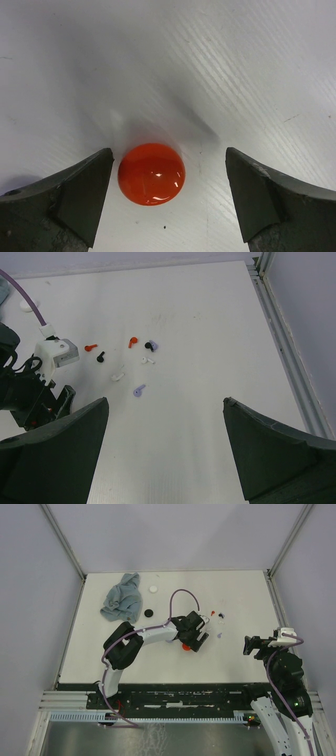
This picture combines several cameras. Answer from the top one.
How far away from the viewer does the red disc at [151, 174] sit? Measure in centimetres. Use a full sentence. The depth of the red disc at [151, 174] is 13.9 centimetres.
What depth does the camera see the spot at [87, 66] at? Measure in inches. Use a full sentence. The spot at [87, 66] has a depth from the camera of 4.9 inches.
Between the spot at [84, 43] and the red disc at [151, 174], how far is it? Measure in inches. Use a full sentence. distance from the red disc at [151, 174] to the spot at [84, 43] is roughly 3.6 inches
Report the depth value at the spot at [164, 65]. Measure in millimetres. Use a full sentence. The distance from the camera to the spot at [164, 65] is 130 millimetres.
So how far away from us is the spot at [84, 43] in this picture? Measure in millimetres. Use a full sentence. Along the camera's viewing axis, the spot at [84, 43] is 120 millimetres out.
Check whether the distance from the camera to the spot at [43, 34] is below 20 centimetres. Yes
